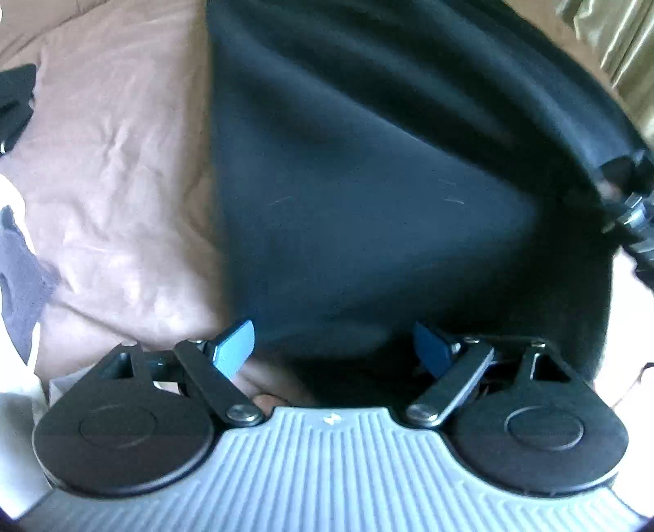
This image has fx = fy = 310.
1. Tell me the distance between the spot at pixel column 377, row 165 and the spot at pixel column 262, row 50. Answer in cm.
11.8 centimeters.
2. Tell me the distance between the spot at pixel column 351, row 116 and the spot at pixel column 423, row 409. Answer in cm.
16.1 centimeters.
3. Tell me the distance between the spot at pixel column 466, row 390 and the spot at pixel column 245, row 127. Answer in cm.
18.2 centimeters.
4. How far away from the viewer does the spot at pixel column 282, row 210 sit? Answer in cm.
17.1 centimeters.
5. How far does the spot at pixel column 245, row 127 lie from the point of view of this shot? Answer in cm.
17.1 centimeters.
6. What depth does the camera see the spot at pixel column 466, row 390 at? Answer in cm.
7.4 centimeters.
